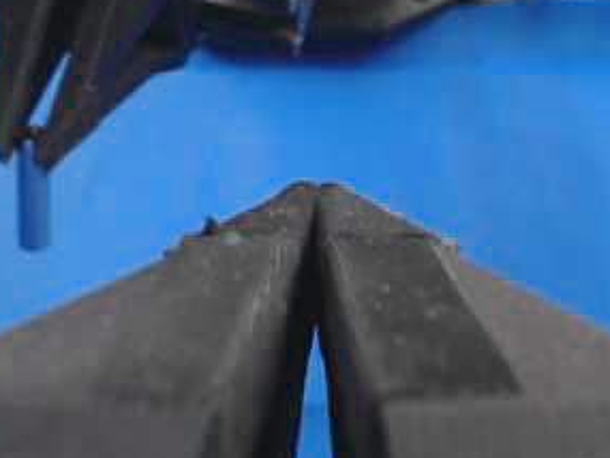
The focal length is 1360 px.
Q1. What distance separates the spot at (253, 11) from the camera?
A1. 45.6 cm.

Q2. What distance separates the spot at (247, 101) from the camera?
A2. 69.2 cm.

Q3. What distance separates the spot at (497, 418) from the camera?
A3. 6.1 cm.

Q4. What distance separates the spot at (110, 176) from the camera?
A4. 63.2 cm.

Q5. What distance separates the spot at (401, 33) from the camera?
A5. 75.1 cm.

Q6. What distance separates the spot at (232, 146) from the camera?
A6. 65.6 cm.

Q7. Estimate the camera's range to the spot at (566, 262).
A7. 59.6 cm.

